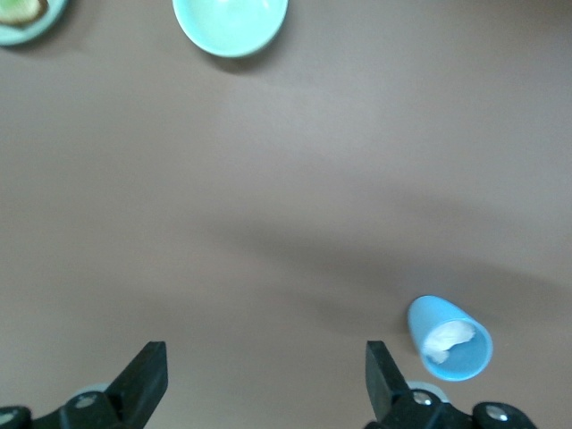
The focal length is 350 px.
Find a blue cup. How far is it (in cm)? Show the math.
Location: (469, 357)
Endpoints: (425, 366), (465, 312)
Size in pixels = sqrt((465 - 425)^2 + (366 - 312)^2) = 67 px
Actual size: about 8.0 cm
Distance from the camera = focal length * actual size / size in pixels = 350 * 8.0 / 67 = 41.8 cm
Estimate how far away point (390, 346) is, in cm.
50.6
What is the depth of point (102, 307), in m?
0.524
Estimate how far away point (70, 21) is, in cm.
46.0
